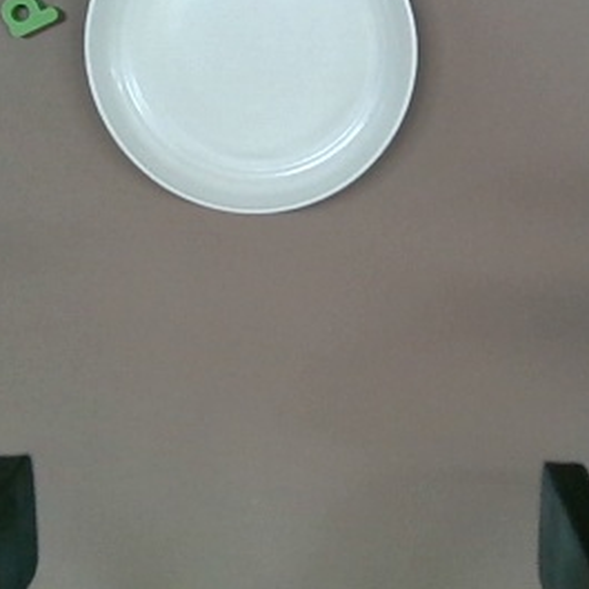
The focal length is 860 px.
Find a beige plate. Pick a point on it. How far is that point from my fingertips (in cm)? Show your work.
Where the fingertips would meet: pixel (295, 481), depth ~ 16.4 cm
Beige plate: pixel (254, 47), depth ~ 53.4 cm
Ahead = object depth - fingertip depth = 53.4 - 16.4 = 37.0 cm
Right of the fingertips ~ -5.0 cm
Down from the fingertips ~ -13.4 cm
Total distance = sqrt(ahead**2 + right**2 + down**2) = sqrt(37.0**2 + (-5.0)**2 + (-13.4)**2) = 39.7 cm
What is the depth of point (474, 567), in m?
0.62
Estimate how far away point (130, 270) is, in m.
0.57
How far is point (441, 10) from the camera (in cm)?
53.2
